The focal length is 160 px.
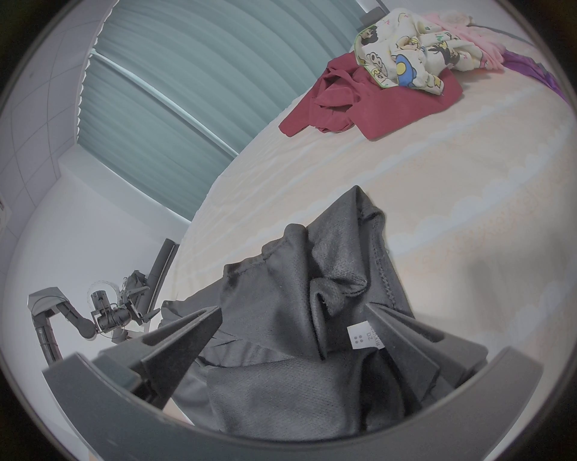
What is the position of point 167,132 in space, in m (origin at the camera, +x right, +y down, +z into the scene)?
(-1.313, -1.067, 1.251)

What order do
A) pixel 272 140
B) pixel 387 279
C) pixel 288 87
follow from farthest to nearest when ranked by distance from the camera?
pixel 288 87
pixel 272 140
pixel 387 279

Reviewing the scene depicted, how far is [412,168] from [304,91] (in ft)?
4.838

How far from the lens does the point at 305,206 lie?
0.183 metres

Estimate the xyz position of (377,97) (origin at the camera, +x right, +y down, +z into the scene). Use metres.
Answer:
(0.095, -0.143, 0.121)

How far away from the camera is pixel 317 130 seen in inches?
11.19

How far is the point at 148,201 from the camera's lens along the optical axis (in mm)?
1897

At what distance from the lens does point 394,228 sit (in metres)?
0.098

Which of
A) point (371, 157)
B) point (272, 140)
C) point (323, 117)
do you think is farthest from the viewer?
point (272, 140)

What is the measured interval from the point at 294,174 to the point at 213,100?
5.060 feet

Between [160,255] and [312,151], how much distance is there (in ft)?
8.166

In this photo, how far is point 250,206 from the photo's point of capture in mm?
310

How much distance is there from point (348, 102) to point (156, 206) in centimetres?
282.4

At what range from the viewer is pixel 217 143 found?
142.2cm

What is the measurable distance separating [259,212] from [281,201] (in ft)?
0.181

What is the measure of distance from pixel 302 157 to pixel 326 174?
9.8 cm

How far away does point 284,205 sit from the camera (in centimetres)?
22.0

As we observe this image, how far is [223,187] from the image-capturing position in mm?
751

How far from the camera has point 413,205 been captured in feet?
0.309

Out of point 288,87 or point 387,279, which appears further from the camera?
point 288,87

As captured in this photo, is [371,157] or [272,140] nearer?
[371,157]

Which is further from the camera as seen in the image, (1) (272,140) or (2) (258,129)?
(2) (258,129)

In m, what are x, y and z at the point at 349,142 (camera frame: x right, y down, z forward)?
(0.083, -0.119, 0.186)
